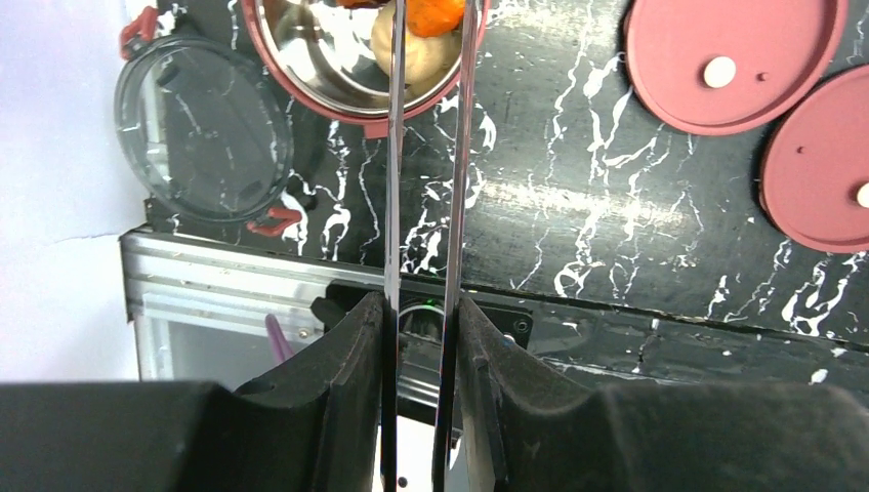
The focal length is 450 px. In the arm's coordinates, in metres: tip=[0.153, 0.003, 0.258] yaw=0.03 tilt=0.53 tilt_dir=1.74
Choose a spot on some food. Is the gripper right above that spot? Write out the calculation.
Food: pixel (429, 51)
Going straight down, the gripper lands at: (446, 173)
Error right in the picture ≈ -0.012 m
Error up in the picture ≈ 0.093 m
Picture right, in the arm's axes = (cos(yaw), sin(yaw)) = (cos(0.03), sin(0.03)) = (1.000, 0.030)
Picture up, in the arm's axes = (-sin(yaw), cos(yaw)) = (-0.030, 1.000)
Move = error right × picture right + error up × picture up = -0.012 × (1.000, 0.030) + 0.093 × (-0.030, 1.000) = (-0.015, 0.093) m
Goal = tip + move = (0.153, 0.003) + (-0.015, 0.093) = (0.138, 0.096) m
Length of the move = √((-0.015)² + 0.093²) = 0.094 m
Lined up (within 0.02 m)? 0.094 ≥ 0.02, so no
